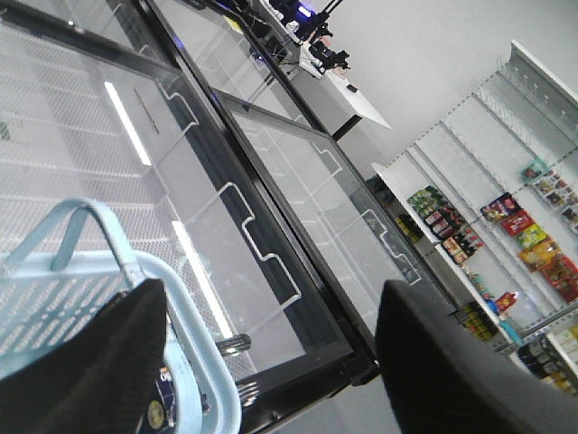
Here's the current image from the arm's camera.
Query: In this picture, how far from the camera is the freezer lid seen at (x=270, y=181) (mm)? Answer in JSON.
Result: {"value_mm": 1189}
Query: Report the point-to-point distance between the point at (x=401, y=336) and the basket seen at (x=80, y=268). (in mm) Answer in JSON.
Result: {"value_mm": 343}
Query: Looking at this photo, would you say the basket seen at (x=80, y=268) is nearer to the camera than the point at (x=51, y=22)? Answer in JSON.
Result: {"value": true}
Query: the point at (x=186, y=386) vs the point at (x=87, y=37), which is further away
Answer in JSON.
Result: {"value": "point at (x=87, y=37)"}
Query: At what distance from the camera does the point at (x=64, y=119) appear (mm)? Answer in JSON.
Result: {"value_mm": 906}
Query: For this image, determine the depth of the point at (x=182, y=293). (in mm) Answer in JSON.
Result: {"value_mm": 429}
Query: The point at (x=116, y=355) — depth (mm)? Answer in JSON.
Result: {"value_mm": 80}
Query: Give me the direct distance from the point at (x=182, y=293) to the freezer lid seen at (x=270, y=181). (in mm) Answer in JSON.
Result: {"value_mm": 775}
